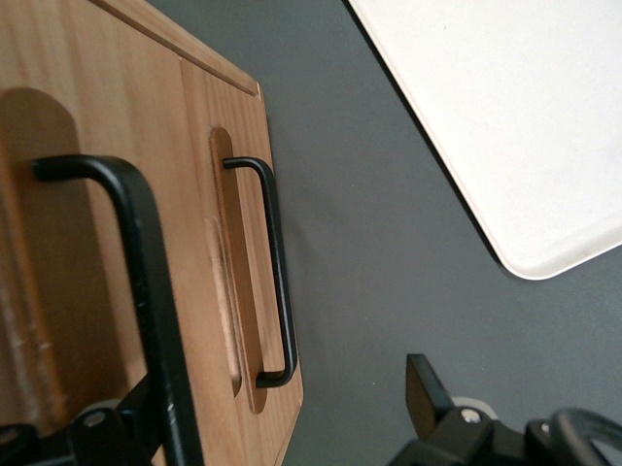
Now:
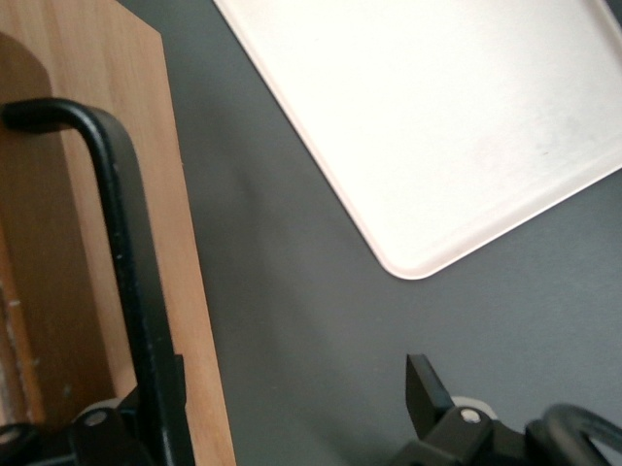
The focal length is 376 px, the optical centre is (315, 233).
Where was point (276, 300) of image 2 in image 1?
[384, 296]
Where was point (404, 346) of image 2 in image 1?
[517, 347]
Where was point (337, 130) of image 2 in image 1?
[463, 123]
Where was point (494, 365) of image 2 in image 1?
[614, 371]
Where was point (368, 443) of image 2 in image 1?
hidden
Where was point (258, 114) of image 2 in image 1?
[377, 104]
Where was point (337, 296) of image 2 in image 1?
[449, 294]
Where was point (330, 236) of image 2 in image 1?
[447, 233]
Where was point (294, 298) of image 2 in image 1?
[403, 295]
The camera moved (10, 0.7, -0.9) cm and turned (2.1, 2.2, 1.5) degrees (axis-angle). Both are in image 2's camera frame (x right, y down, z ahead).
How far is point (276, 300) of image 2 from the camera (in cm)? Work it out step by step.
In image 1: (384, 296)
Lens distortion: small
Without the rotation = (384, 296) rotated by (-2.1, -2.2, -1.5) degrees = (371, 308)
Disparity in x = 371 - 276 = 95 px
Pixels from centre = 371 - 315 = 56 px
Depth = (focal length * move right - pixels from centre * move ahead) / disparity = (376 * 10 - 56 * (-0.9)) / 95 = (3760 - (-50.4)) / 95 = 3810.4 / 95 = 40.1 cm
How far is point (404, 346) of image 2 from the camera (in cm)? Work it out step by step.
In image 1: (517, 347)
Lens distortion: small
Without the rotation = (517, 347) rotated by (-2.1, -2.2, -1.5) degrees = (504, 355)
Disparity in x = 504 - 404 = 100 px
Pixels from centre = 504 - 315 = 189 px
Depth = (focal length * move right - pixels from centre * move ahead) / disparity = (376 * 10 - 189 * (-0.9)) / 100 = (3760 - (-170.1)) / 100 = 3930.1 / 100 = 39.3 cm
